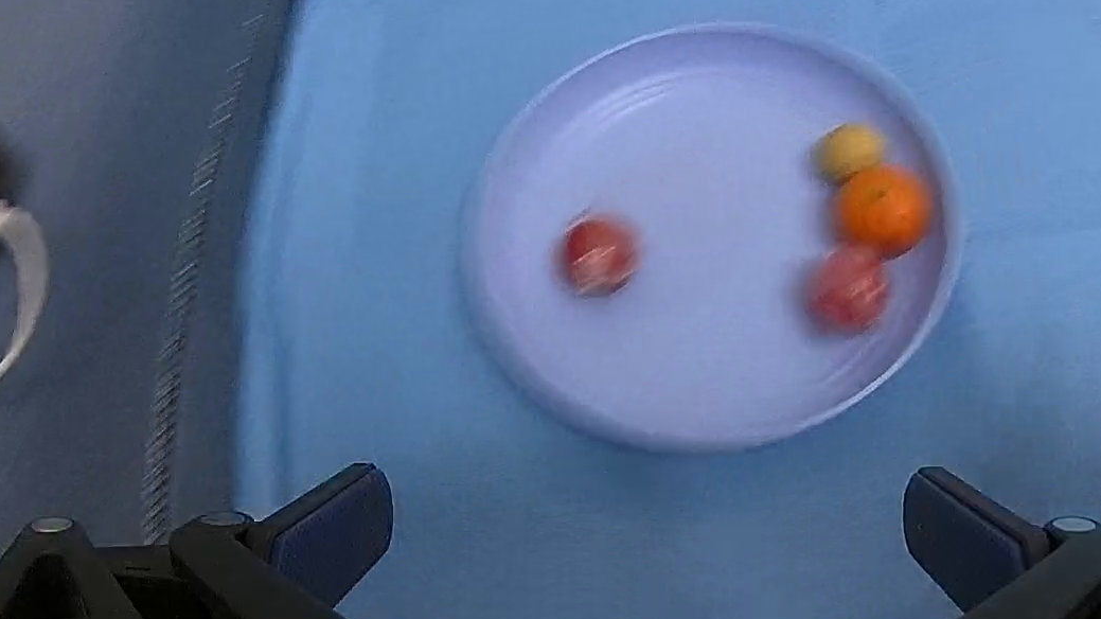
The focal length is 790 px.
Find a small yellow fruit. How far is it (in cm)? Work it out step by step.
Position in the image: (849, 153)
Edge pixels: (816, 167), (881, 134)
Span in pixels = √((881 - 816)² + (167 - 134)²) = 73 px
Actual span ≈ 3.1 cm
Depth = focal length × actual span / span in pixels = 790 × 3.1 / 73 = 33.5 cm
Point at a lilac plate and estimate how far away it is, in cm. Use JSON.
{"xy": [677, 105], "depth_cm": 36.1}
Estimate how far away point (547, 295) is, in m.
0.326
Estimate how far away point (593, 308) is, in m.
0.324
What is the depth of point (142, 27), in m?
0.311
